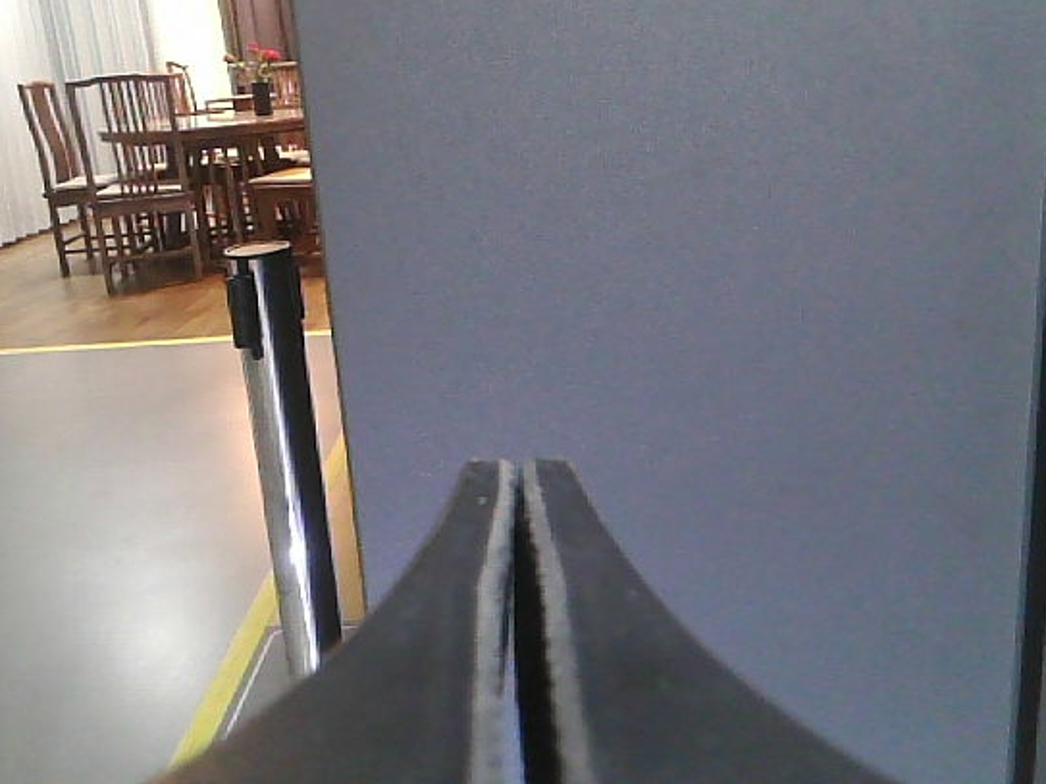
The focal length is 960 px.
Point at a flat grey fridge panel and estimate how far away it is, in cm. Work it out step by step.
Pixel: (713, 149)
Endpoints: (336, 321), (1037, 321)
Span in the image = 1037 - 336 = 701 px
Physical span ≈ 36.0 cm
Distance = focal length × physical span / span in the image = 960 × 36.0 / 701 = 49.3 cm
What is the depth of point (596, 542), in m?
0.096
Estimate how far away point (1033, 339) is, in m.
0.492
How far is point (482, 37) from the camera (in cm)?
46.6
